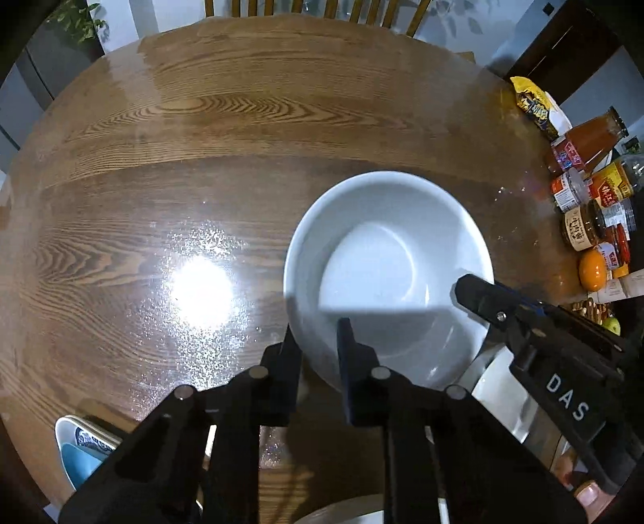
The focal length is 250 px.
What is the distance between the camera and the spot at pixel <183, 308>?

Approximately 136 mm

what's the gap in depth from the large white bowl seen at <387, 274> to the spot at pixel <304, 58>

Approximately 57 mm

